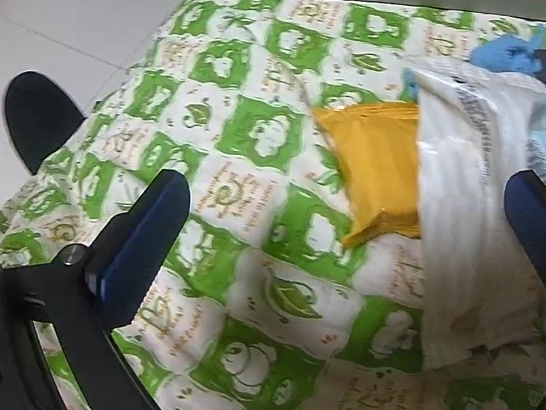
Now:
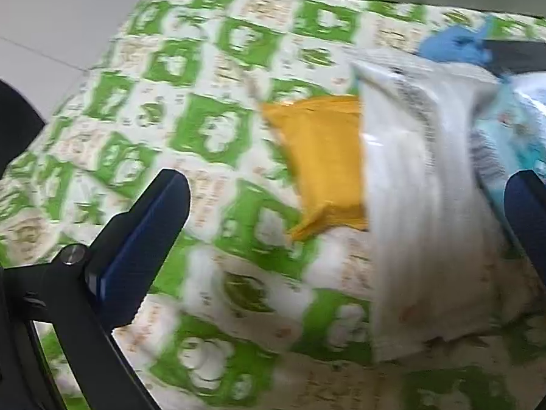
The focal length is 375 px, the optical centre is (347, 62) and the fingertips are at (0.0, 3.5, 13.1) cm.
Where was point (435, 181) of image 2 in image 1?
[491, 191]
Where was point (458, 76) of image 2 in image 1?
[515, 86]
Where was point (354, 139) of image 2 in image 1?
[410, 146]
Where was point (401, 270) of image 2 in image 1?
[453, 278]
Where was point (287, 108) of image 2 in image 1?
[339, 113]
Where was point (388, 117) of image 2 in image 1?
[445, 126]
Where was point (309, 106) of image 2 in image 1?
[361, 112]
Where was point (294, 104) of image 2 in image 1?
[346, 109]
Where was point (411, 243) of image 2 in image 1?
[465, 252]
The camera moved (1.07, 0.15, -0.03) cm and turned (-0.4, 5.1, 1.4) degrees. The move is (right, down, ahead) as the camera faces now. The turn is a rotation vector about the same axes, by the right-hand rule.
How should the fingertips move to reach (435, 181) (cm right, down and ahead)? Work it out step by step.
In image 1: (491, 191)
Lens distortion: too large to triangulate
Depth ≈ 12.7 cm
Right of the camera ≈ 3.2 cm
Down from the camera ≈ 4.3 cm
From the fingertips = (right, down, depth) − fingertips = (3.2, 4.3, 12.7) − (0.0, 3.5, 13.1) = (3.2, 0.8, -0.4) cm
Between the fingers? maybe
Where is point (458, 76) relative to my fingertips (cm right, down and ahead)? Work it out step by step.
In image 1: (515, 86)
Lens distortion: too large to triangulate
Depth ≈ 14.4 cm
Right of the camera ≈ 4.4 cm
Down from the camera ≈ 0.6 cm
From the fingertips = (right, down, depth) − fingertips = (4.4, 0.6, 14.4) − (0.0, 3.5, 13.1) = (4.4, -2.9, 1.3) cm
Between the fingers? no
